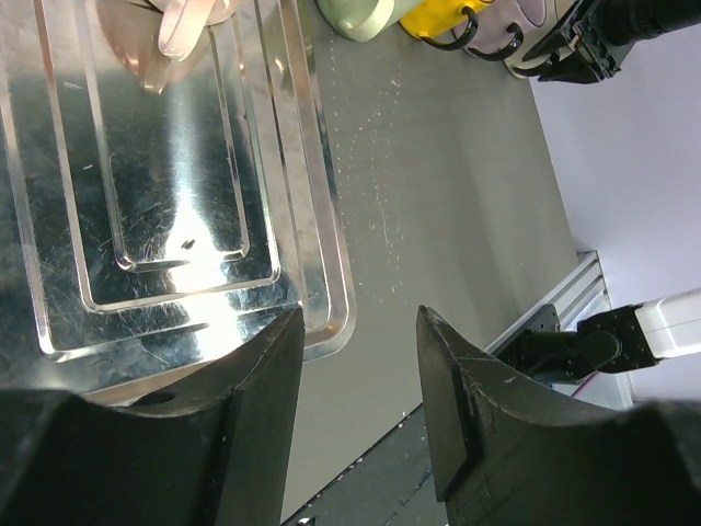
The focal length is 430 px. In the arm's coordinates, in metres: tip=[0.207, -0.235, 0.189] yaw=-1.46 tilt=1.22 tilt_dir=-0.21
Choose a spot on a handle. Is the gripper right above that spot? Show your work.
Handle: pixel (186, 16)
Where the gripper would land: (186, 338)
Gap right in the picture ≈ -0.038 m
Gap up in the picture ≈ 0.186 m
Picture right, in the arm's axes = (cos(yaw), sin(yaw)) = (cos(-1.46), sin(-1.46)) = (0.111, -0.994)
Picture up, in the arm's axes = (-sin(yaw), cos(yaw)) = (0.994, 0.111)
Move = gap right · picture right + gap up · picture up = -0.038 · (0.111, -0.994) + 0.186 · (0.994, 0.111) = (0.181, 0.058) m
Goal = tip + move = (0.207, -0.235) + (0.181, 0.058) = (0.388, -0.177) m
Length of the move = √(0.181² + 0.058²) = 0.190 m
Lined up (within 0.02 m)? 0.190 ≥ 0.02, so no
